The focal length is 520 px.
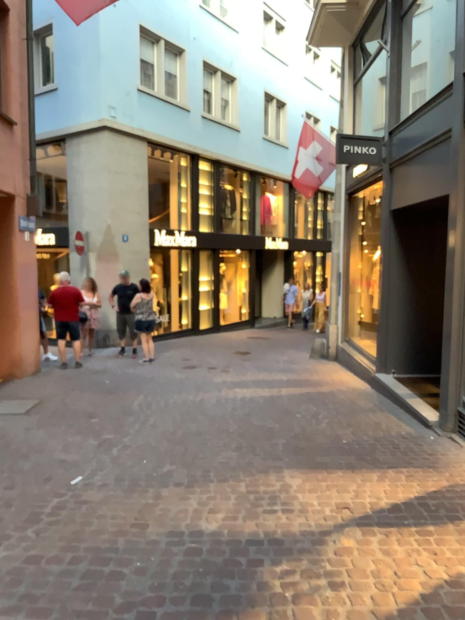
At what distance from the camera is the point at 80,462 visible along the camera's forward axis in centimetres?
411

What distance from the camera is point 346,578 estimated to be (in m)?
2.41

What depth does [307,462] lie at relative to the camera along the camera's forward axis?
4.13 metres

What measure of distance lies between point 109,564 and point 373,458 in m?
2.40

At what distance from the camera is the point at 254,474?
387 cm

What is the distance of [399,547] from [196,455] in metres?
2.02

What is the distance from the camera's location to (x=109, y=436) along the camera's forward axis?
4.88 meters

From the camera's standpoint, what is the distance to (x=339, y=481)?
12.1ft

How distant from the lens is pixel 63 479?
147 inches

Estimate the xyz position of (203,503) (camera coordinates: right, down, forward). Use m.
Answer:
(-0.18, 1.27, 3.33)

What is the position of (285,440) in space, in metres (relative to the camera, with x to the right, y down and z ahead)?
(0.49, 1.25, 4.76)

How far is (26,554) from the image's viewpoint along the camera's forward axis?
2646 millimetres

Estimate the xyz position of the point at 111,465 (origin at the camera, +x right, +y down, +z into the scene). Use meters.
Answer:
(-0.93, 1.26, 4.07)

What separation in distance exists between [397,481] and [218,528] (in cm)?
142

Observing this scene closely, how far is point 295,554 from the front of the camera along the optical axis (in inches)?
104
